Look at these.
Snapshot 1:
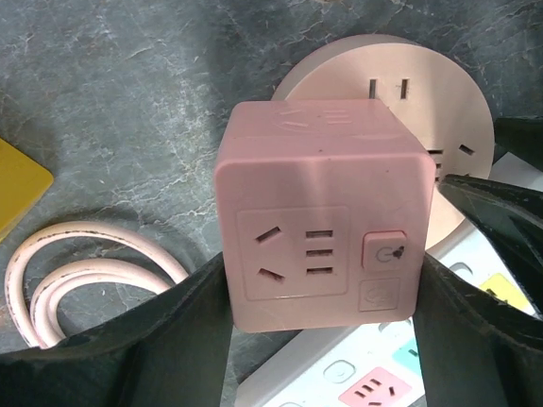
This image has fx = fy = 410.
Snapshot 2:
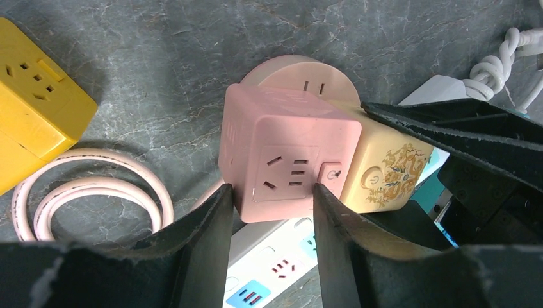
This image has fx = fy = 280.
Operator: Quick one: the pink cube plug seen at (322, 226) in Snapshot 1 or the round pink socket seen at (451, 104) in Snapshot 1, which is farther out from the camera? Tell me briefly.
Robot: The round pink socket is further.
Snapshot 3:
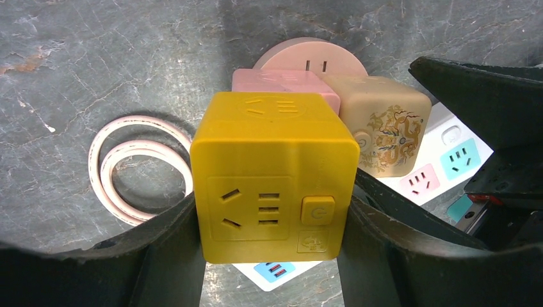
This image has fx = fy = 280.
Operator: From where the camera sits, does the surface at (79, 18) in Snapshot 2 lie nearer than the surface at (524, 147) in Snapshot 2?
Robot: no
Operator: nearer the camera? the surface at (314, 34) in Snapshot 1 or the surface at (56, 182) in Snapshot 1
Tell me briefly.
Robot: Closer: the surface at (314, 34) in Snapshot 1
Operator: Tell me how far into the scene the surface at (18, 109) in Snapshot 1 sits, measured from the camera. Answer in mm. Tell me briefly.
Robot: 185 millimeters from the camera.
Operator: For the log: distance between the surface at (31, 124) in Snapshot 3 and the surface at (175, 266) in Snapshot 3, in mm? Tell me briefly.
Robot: It comes to 219 millimeters.
